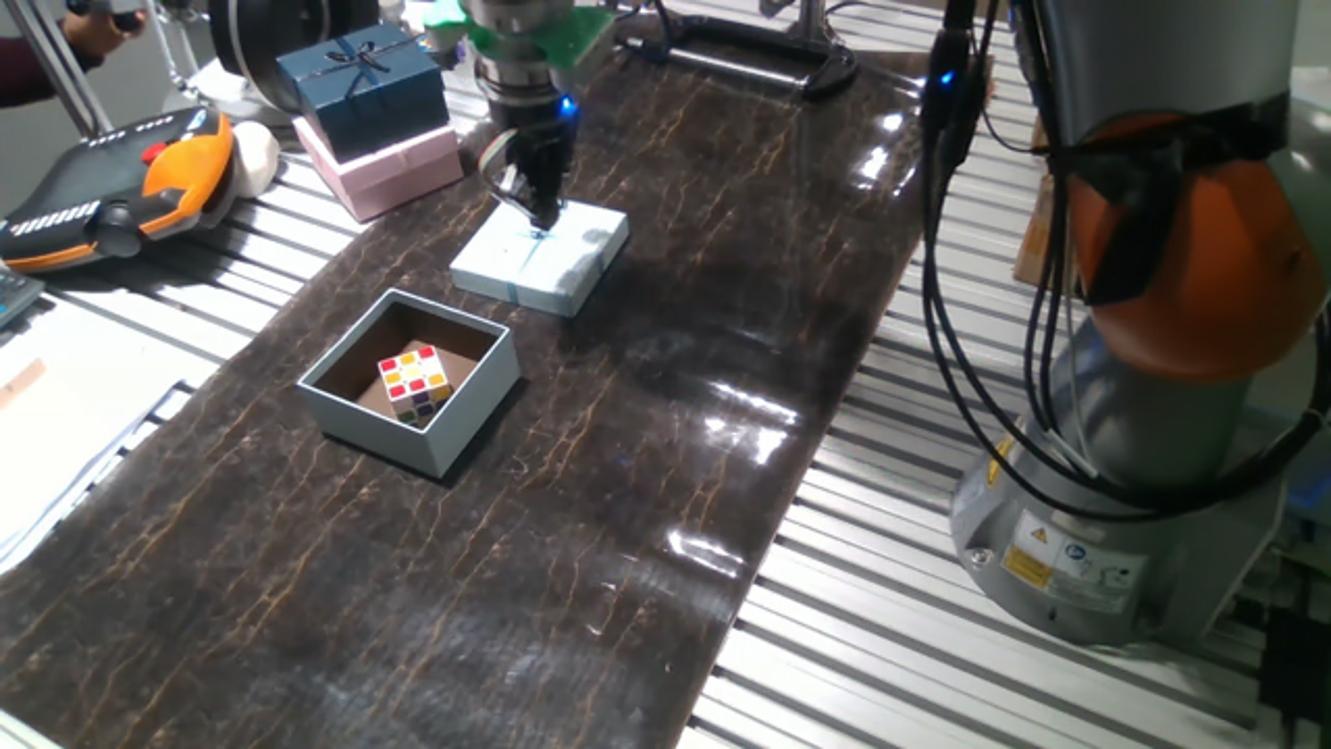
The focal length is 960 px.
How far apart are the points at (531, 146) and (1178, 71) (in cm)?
55.5
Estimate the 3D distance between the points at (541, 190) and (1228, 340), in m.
0.619
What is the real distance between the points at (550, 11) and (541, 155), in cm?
16.2
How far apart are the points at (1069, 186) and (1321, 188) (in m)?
0.117
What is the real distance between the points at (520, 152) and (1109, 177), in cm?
52.8
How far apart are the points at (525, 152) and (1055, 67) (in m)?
0.493
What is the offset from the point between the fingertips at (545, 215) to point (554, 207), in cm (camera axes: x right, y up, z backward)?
0.9, 0.7, 0.7
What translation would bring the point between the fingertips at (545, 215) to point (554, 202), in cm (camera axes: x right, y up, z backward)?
1.0, 1.1, 1.2
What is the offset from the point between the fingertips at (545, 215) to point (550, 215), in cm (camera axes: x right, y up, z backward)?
0.6, -0.3, 1.8
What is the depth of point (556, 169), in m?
0.931
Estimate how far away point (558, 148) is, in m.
0.909
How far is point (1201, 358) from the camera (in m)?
0.494
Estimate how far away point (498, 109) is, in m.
0.844
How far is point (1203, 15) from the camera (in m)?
0.451
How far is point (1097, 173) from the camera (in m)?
0.497
